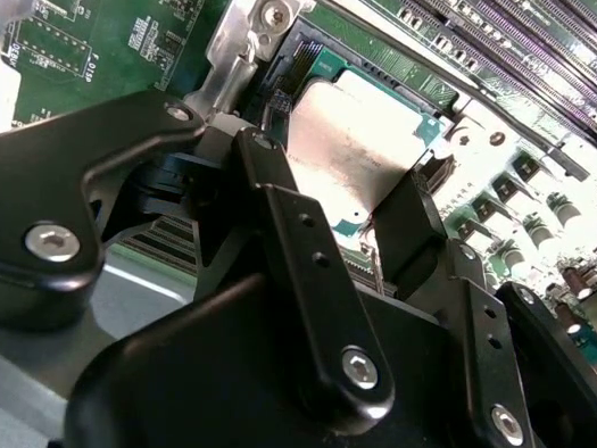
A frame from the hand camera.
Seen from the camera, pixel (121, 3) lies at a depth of 13 centimetres.
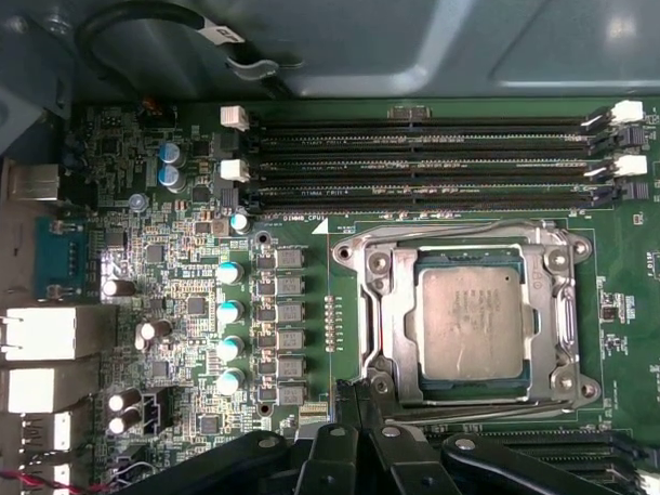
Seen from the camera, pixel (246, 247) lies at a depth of 17 centimetres.
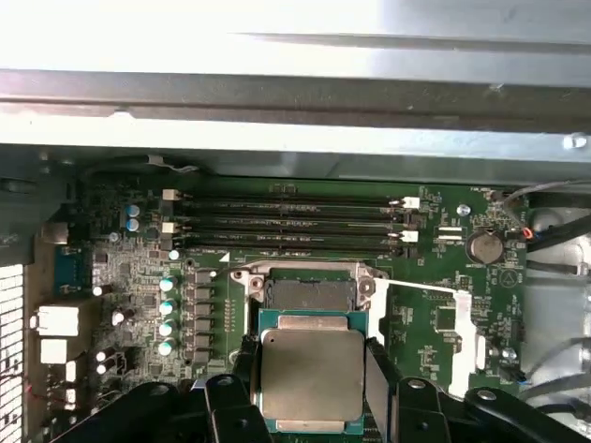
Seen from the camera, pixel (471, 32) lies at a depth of 26 centimetres.
